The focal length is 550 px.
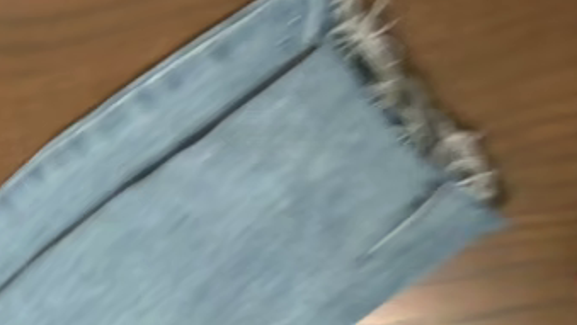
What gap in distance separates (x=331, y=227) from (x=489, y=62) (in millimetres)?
90

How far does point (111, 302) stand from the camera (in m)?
0.270

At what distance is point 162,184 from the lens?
10.09 inches

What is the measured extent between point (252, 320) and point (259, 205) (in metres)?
0.055

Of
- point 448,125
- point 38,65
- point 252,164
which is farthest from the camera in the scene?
point 38,65

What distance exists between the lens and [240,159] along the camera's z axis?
24.6 cm

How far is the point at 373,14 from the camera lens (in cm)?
22.6

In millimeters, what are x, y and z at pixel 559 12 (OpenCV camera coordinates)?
(97, -54, 211)

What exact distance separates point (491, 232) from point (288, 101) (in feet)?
0.320

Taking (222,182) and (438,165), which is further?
(222,182)

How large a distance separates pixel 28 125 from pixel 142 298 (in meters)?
0.105

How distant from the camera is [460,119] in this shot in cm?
22.3

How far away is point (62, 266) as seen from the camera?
27.5 centimetres

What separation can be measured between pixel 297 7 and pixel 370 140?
0.205 feet

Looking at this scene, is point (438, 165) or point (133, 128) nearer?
point (438, 165)

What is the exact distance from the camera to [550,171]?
21.7cm

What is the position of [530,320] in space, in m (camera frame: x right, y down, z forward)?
(0.096, 0.063, 0.225)

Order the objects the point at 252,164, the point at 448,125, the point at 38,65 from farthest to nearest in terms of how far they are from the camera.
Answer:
the point at 38,65
the point at 252,164
the point at 448,125

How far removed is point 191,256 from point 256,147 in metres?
0.061

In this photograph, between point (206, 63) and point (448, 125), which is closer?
point (448, 125)

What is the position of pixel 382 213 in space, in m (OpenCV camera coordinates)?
(0.038, 0.022, 0.234)

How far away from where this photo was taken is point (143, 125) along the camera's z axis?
255 mm

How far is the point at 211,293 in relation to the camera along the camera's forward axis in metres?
0.257
